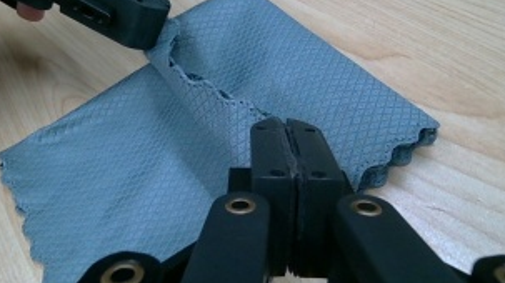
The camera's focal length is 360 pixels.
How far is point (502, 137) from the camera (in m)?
0.135
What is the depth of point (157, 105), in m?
0.163
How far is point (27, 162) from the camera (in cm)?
16.1
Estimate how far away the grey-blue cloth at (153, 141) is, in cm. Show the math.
Real span: about 15.0 cm
Edge pixels: (14, 193), (359, 67)
Span in the image = sqrt((359 - 14)^2 + (193 - 67)^2) = 367 px
Distance = focal length * real span / span in the image = 360 * 15.0 / 367 = 14.7 cm
